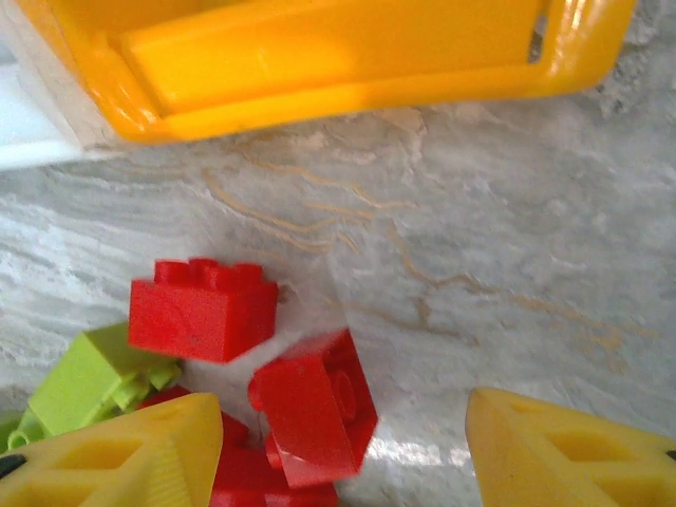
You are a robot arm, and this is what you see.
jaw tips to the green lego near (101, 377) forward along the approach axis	2 centimeters
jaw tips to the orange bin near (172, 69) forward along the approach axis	4 centimeters
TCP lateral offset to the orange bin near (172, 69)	left: 4 centimeters
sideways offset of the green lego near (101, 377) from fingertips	left: 7 centimeters
